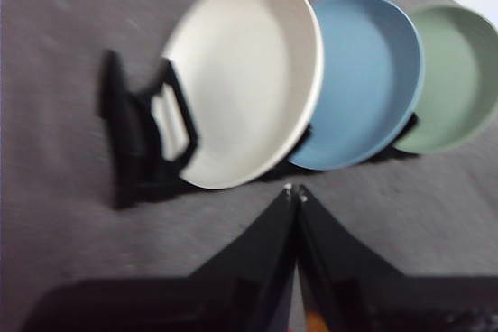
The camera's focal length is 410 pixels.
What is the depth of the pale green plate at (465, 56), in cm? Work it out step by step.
Actual span ≈ 18.2 cm
Opposite edges: (446, 149), (462, 8)
Span in the image = √((462 − 446)² + (149 − 8)²) = 142 px
Depth = focal length × actual span ÷ span in the image = 410 × 18.2 ÷ 142 = 52.5 cm
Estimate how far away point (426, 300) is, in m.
0.053
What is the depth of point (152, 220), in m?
0.365
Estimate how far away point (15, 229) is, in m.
0.316
